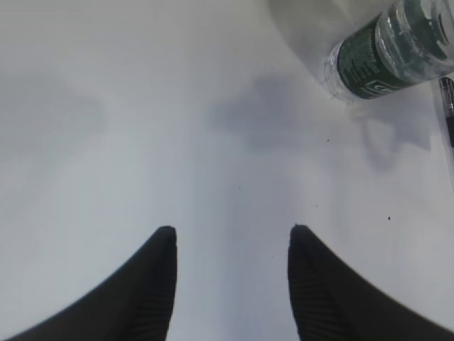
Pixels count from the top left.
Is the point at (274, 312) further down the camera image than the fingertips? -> yes
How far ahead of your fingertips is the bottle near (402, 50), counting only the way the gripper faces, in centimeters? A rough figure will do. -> 14 cm
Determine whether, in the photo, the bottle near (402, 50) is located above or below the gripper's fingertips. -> above
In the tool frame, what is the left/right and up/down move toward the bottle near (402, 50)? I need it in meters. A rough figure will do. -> right: 0.11 m, then up: 0.06 m
